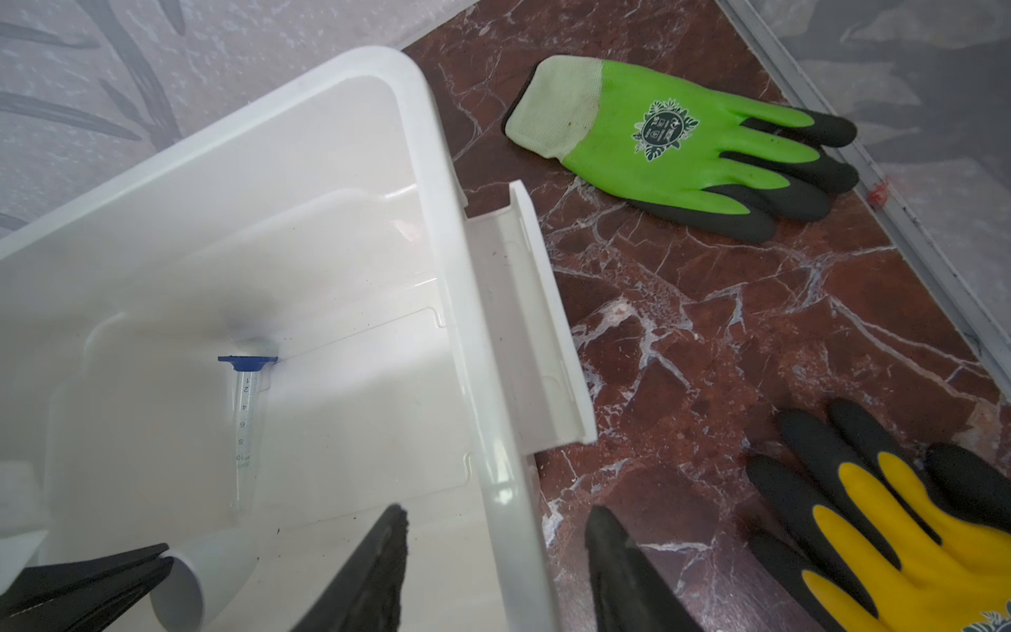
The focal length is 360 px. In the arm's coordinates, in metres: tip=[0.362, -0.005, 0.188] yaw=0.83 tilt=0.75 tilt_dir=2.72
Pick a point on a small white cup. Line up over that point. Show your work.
Small white cup: pixel (216, 558)
Going straight down, the gripper lands at: (494, 515)
Gap right in the image ≈ -0.190 m
Gap up in the image ≈ -0.052 m
Image right, in the arm's axes = (cos(yaw), sin(yaw)) = (cos(0.83), sin(0.83)) = (0.675, 0.738)
Image up, in the arm's axes = (-sin(yaw), cos(yaw)) = (-0.738, 0.675)
Move = gap right · image right + gap up · image up = -0.190 · (0.675, 0.738) + (-0.052) · (-0.738, 0.675) = (-0.090, -0.175) m
New position = tip + move = (0.362, -0.005) + (-0.090, -0.175) = (0.272, -0.180) m
Length of the move = √((-0.090)² + (-0.175)²) = 0.197 m
Lined up already (within 0.02 m)? 0.197 ≥ 0.02, so no
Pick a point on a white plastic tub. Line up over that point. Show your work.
White plastic tub: pixel (286, 238)
Going straight down, the gripper lands at: (494, 515)
Gap right in the image ≈ -0.155 m
Gap up in the image ≈ 0.128 m
Image right, in the arm's axes = (cos(yaw), sin(yaw)) = (cos(0.83), sin(0.83)) = (0.675, 0.738)
Image up, in the arm's axes = (-sin(yaw), cos(yaw)) = (-0.738, 0.675)
Move = gap right · image right + gap up · image up = -0.155 · (0.675, 0.738) + 0.128 · (-0.738, 0.675) = (-0.199, -0.028) m
New position = tip + move = (0.362, -0.005) + (-0.199, -0.028) = (0.163, -0.033) m
Length of the move = √((-0.199)² + (-0.028)²) = 0.201 m
Lined up already (within 0.02 m)? 0.201 ≥ 0.02, so no
